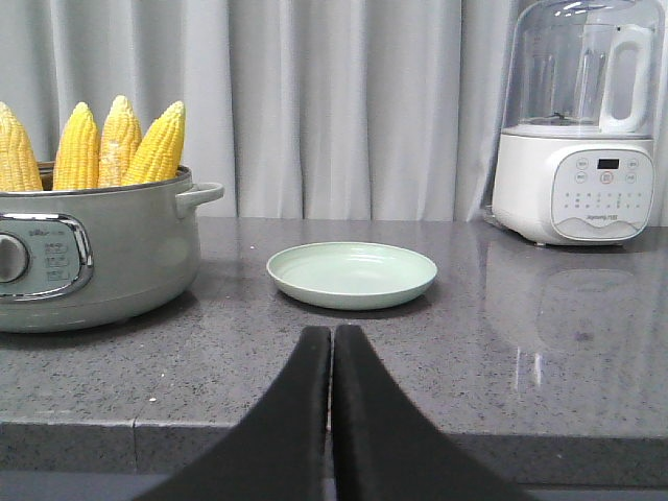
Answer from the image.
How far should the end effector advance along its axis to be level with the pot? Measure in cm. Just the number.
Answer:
31.1
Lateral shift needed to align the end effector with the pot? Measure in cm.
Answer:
left: 20.1
